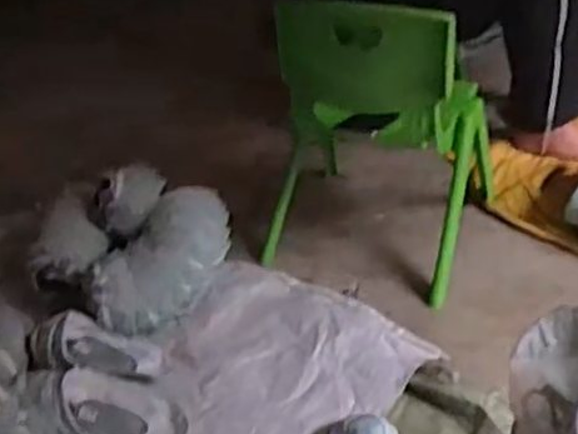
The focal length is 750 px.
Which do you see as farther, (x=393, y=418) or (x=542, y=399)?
(x=393, y=418)

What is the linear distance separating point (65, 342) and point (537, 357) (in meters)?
0.892

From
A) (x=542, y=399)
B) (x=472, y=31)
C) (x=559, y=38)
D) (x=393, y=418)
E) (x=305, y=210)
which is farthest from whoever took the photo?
(x=472, y=31)

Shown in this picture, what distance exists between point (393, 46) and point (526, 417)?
2.669 ft

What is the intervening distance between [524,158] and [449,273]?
46.7 cm

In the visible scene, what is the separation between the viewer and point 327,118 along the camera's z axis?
1.384m

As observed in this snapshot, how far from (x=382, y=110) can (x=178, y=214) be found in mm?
422

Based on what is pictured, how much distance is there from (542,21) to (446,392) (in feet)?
3.070

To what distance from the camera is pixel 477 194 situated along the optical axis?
1.624 meters

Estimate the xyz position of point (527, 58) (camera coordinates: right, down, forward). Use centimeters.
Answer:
(53.3, -35.5, 180.1)

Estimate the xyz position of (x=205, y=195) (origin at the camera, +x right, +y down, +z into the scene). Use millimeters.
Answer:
(-169, -42, 1518)

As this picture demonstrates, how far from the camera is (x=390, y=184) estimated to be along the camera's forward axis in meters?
1.726

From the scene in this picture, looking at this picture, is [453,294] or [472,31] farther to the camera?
[472,31]

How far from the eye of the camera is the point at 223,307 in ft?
4.587

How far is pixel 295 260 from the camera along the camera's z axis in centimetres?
153.1

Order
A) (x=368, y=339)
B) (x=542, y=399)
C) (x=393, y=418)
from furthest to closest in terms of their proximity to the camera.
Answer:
1. (x=368, y=339)
2. (x=393, y=418)
3. (x=542, y=399)

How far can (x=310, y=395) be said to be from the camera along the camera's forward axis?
1.234 metres

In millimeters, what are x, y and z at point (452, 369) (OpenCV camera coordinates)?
(257, 243, 1212)

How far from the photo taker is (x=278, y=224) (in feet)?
5.114

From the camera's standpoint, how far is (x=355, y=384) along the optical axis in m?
1.240

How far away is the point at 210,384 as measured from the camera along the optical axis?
1.253 metres

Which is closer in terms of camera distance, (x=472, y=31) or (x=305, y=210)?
(x=305, y=210)

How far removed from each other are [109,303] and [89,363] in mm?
148
